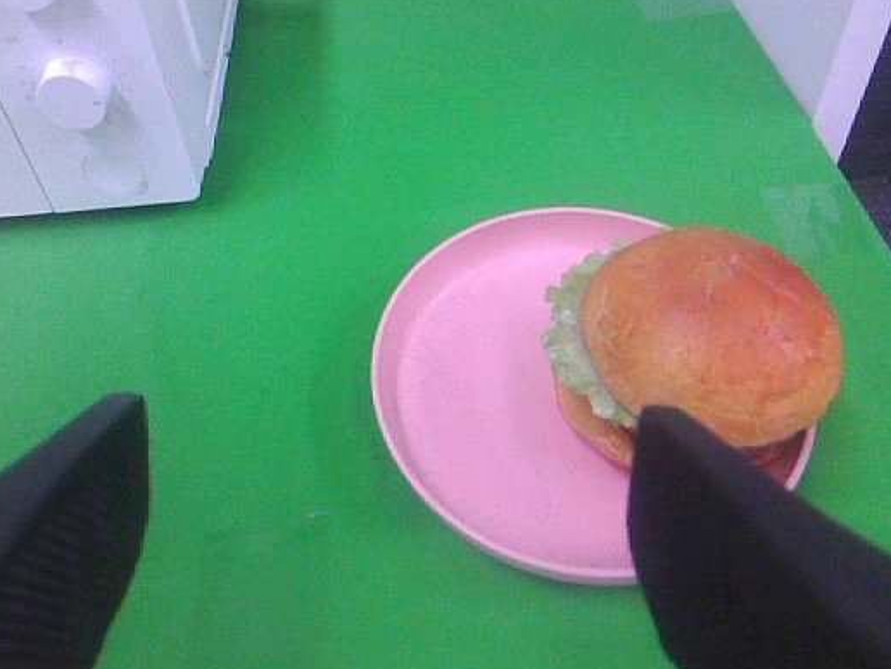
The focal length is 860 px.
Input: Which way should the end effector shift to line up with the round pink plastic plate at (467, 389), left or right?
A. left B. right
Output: B
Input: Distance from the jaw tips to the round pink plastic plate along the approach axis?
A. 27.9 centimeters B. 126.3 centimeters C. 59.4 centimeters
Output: A
